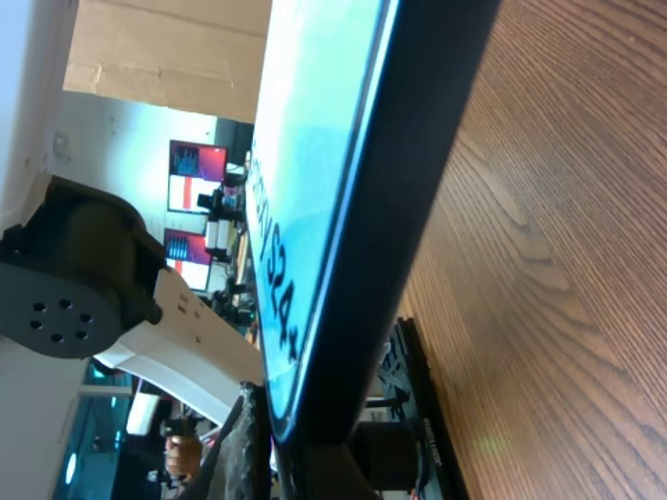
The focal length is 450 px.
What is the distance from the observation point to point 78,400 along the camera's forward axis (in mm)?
4543

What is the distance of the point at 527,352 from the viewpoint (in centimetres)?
35.8

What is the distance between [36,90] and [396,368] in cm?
42.7

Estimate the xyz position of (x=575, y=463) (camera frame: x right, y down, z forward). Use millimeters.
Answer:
(156, 138, 305)

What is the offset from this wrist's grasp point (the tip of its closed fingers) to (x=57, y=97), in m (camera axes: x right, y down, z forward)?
(-0.124, -0.108, 0.110)

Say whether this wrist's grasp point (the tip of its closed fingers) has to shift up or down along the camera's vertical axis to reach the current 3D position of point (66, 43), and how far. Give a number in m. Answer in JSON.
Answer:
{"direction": "up", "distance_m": 0.128}

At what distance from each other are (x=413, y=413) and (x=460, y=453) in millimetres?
59

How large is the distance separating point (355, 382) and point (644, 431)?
0.902 ft

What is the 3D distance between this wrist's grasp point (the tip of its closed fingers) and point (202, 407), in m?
0.243

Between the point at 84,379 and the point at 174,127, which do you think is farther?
the point at 84,379

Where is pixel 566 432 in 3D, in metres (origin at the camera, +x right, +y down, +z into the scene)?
(0.155, 0.122, 0.315)

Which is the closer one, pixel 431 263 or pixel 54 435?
pixel 431 263

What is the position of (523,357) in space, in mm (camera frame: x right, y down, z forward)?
(145, 83, 360)

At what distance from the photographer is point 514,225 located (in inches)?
15.33

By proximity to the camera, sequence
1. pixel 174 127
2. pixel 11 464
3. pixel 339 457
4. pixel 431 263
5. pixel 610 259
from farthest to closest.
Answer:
pixel 11 464, pixel 174 127, pixel 431 263, pixel 610 259, pixel 339 457

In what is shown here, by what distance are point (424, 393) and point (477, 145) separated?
254 mm

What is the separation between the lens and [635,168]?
29.2 cm

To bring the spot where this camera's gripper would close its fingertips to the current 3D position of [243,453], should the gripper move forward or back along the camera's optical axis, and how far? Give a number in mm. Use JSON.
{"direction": "back", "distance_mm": 29}

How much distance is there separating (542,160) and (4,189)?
1.190 ft

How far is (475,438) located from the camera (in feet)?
1.317

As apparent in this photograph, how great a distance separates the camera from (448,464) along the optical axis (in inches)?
16.59

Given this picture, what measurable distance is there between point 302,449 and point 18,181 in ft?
0.675

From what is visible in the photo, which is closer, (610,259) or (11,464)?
(610,259)

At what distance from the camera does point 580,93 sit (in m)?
0.340

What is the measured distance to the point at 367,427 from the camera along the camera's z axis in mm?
443

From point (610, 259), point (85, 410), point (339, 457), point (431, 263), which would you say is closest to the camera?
point (339, 457)

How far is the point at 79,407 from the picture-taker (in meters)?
4.538
